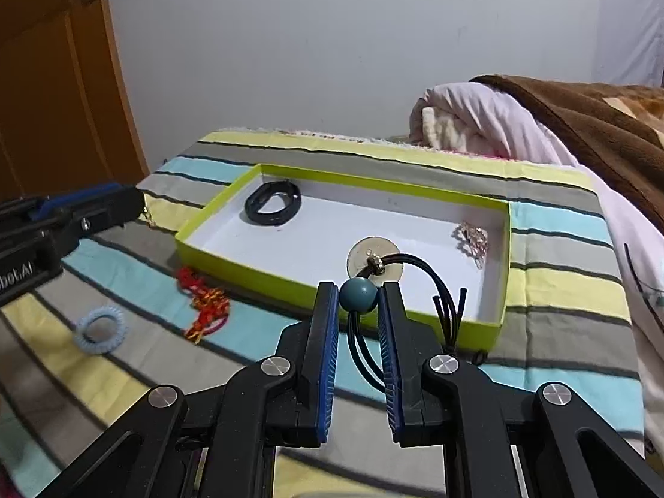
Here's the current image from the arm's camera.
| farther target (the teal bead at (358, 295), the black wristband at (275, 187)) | The black wristband |
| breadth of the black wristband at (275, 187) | 2.3 inches |
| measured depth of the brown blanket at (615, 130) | 21.1 inches |
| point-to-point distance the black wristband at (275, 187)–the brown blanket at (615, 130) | 23.1 inches |
